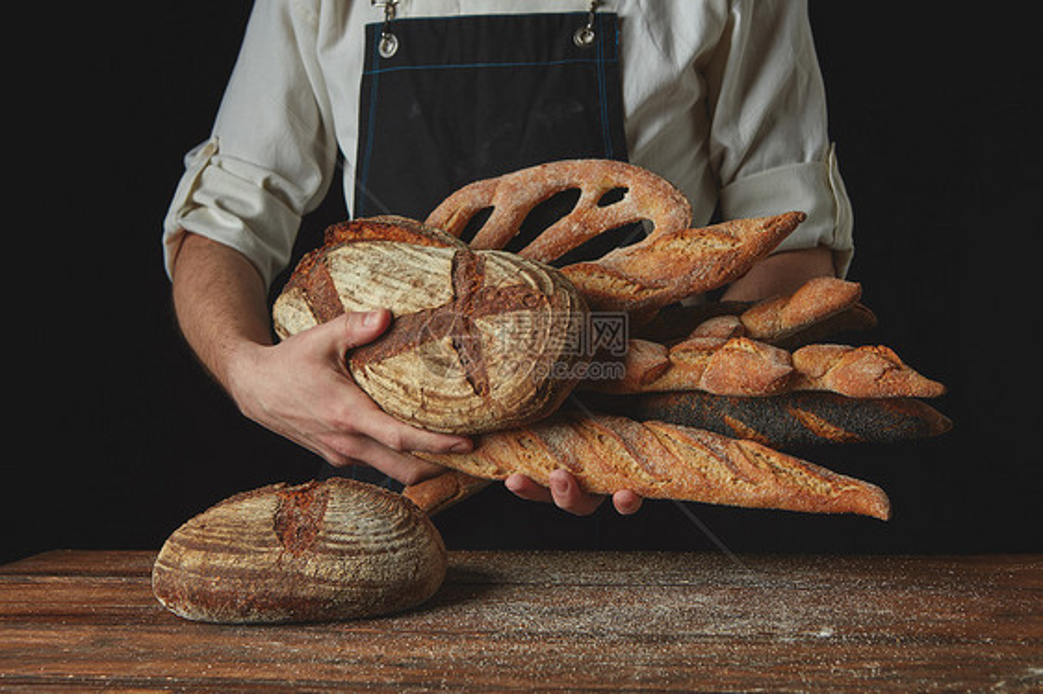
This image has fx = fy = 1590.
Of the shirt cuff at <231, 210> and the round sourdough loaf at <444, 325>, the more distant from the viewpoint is the shirt cuff.
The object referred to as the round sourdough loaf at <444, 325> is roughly 0.2 m long.
